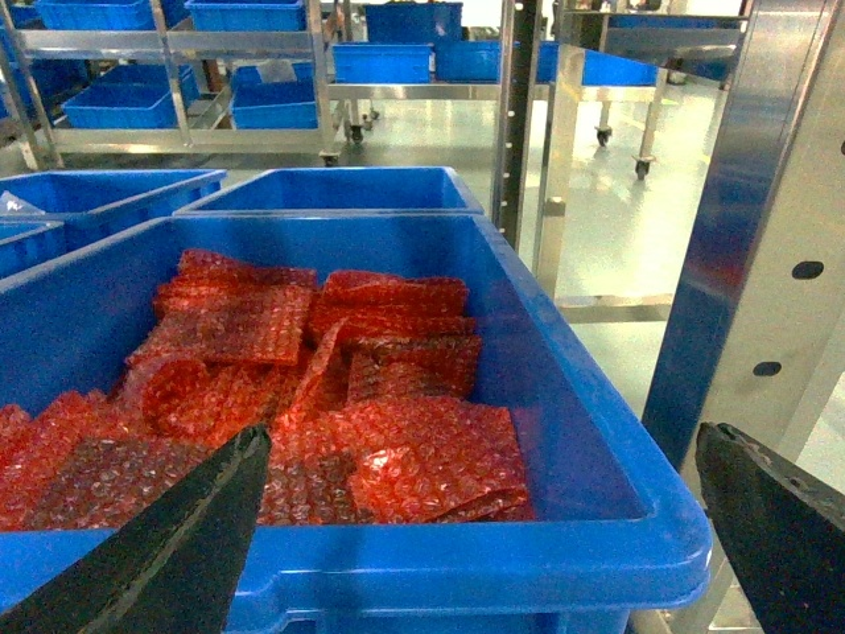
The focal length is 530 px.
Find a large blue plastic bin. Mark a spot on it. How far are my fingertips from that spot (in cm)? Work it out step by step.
Where the fingertips would meet: pixel (477, 448), depth ≈ 10.1 cm
Large blue plastic bin: pixel (345, 190), depth ≈ 99.9 cm
Forward = object depth - fingertip depth = 99.9 - 10.1 = 89.8 cm
Right of the fingertips ≈ -16.9 cm
Down from the fingertips ≈ -28.2 cm
Total distance = √(forward² + right² + down²) = √(89.8² + (-16.9)² + (-28.2)²) = 95.6 cm
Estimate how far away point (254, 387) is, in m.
0.389
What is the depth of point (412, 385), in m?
0.427
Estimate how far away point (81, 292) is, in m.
0.401
